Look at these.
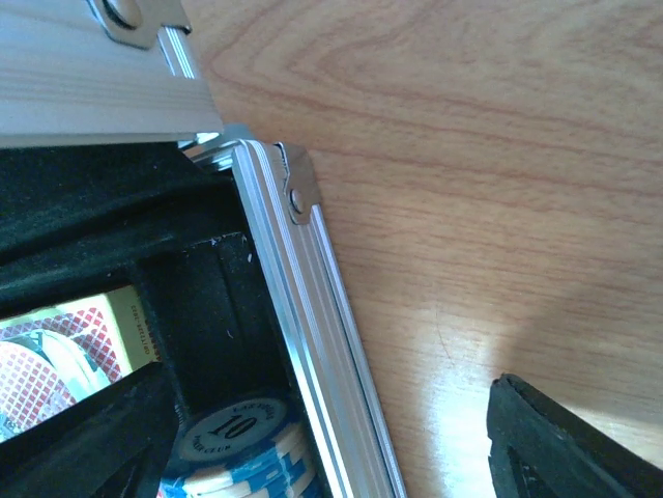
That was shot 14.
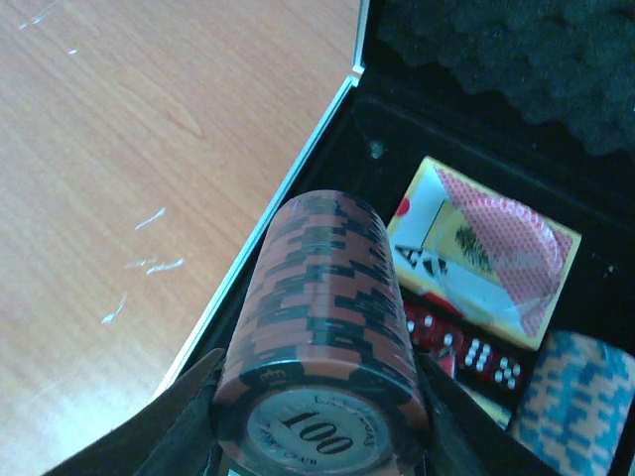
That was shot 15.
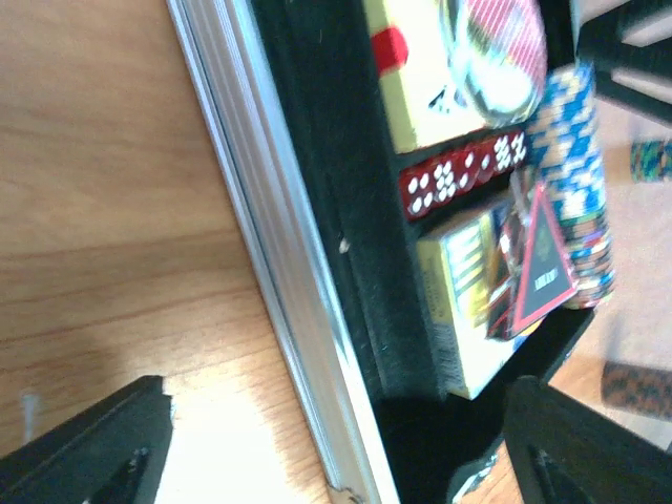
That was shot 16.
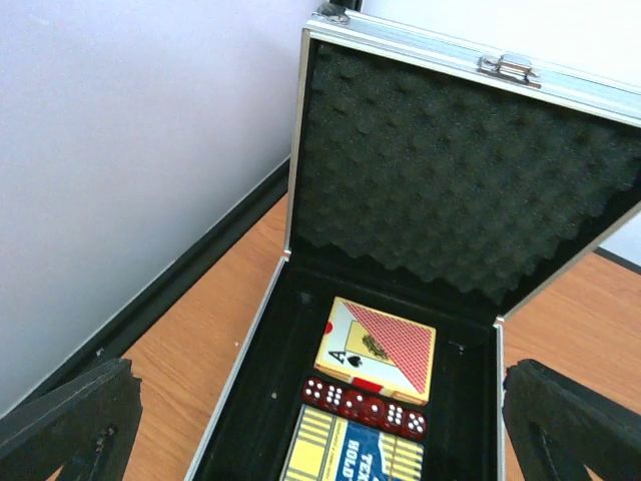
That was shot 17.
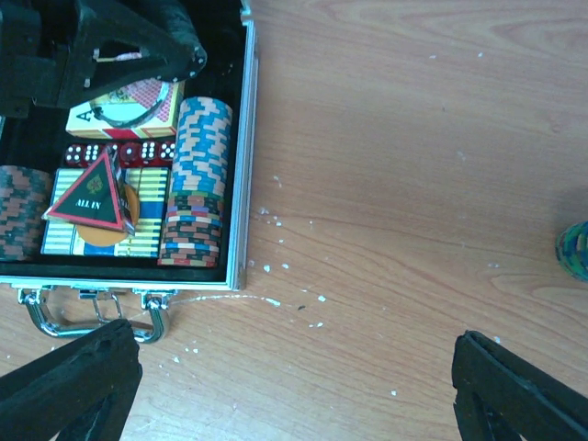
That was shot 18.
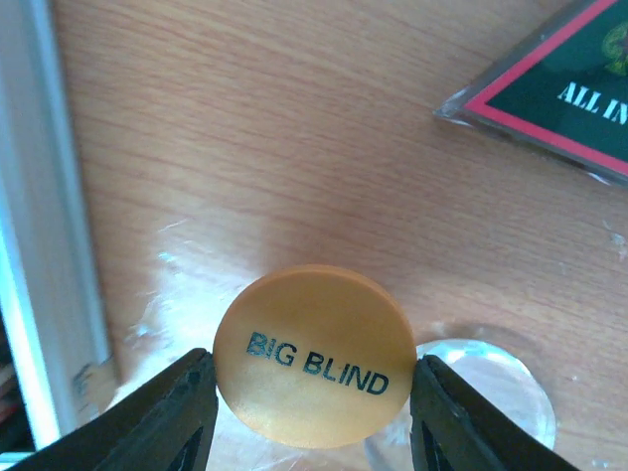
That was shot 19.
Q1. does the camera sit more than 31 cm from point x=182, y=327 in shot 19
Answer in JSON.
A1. {"value": false}

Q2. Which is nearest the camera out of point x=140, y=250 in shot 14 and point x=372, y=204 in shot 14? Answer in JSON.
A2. {"value": "point x=140, y=250 in shot 14"}

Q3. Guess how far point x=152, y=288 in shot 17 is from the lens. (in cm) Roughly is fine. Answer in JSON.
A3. {"value_cm": 37}

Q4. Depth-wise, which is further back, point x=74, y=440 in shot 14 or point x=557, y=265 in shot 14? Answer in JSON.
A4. {"value": "point x=557, y=265 in shot 14"}

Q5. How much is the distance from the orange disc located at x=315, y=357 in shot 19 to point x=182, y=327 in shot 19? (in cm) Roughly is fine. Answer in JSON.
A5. {"value_cm": 6}

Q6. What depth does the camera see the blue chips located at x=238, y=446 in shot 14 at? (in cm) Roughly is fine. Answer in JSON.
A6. {"value_cm": 9}

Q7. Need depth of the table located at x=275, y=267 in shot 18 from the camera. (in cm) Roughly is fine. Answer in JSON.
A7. {"value_cm": 26}

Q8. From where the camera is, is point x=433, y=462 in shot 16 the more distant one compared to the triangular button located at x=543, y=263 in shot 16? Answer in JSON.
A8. {"value": false}

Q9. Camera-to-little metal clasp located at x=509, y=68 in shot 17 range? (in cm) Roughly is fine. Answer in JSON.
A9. {"value_cm": 19}

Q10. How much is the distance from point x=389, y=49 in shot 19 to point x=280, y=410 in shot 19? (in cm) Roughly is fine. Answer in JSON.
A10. {"value_cm": 10}

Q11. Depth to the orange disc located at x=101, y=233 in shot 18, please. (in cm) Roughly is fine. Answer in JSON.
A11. {"value_cm": 25}

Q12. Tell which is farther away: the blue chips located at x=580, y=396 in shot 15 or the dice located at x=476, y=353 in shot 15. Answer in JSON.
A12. {"value": "dice"}

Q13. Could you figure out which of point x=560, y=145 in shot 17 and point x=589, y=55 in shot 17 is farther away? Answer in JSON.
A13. {"value": "point x=589, y=55 in shot 17"}

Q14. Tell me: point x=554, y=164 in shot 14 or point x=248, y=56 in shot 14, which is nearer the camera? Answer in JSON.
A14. {"value": "point x=554, y=164 in shot 14"}

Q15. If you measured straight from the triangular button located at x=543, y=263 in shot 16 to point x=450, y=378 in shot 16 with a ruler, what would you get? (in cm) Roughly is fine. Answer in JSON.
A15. {"value_cm": 6}

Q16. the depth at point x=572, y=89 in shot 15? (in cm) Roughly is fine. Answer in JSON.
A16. {"value_cm": 17}

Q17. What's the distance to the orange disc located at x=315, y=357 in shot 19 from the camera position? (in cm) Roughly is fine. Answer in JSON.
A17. {"value_cm": 9}

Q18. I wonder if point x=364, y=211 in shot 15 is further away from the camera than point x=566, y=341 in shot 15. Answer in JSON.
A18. {"value": false}

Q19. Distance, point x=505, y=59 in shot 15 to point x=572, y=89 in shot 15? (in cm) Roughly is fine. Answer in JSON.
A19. {"value_cm": 3}

